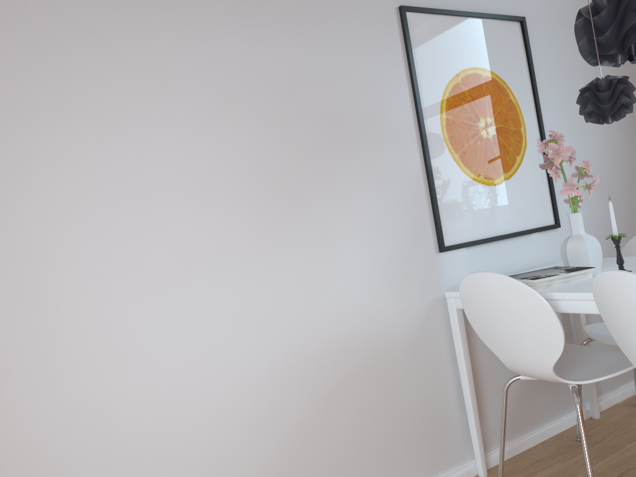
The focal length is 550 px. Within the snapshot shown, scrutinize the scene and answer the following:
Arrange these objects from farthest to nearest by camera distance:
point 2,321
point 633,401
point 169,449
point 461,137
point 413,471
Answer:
point 633,401 → point 461,137 → point 413,471 → point 169,449 → point 2,321

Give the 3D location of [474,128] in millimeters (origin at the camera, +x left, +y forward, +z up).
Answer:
(-776, 2473, 465)

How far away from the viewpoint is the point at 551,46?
2820 millimetres

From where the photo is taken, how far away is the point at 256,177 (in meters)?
1.93

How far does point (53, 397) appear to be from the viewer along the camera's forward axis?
1552mm

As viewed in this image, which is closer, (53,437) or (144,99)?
(53,437)

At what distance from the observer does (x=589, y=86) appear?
1819mm

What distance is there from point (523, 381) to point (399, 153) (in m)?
1.19

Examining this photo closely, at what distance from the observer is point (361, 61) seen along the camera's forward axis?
2203 millimetres

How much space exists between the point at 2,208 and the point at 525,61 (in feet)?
7.79

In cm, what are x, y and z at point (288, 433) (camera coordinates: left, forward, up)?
(4, 190, -70)

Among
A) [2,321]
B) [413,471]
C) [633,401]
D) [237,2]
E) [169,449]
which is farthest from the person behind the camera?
[633,401]

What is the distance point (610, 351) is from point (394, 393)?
869mm

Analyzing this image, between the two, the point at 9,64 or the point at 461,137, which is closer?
the point at 9,64

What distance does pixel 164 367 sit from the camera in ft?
5.61

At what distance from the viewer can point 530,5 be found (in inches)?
109

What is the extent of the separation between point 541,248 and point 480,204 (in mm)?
449

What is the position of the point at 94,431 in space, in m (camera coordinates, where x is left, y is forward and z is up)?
(0.60, 1.60, -0.58)

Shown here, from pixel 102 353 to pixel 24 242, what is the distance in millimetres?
389

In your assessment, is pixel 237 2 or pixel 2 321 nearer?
pixel 2 321

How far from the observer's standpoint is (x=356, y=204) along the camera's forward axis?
2.13 metres

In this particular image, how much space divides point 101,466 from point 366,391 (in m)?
0.95

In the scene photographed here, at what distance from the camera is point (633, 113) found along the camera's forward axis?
314 centimetres
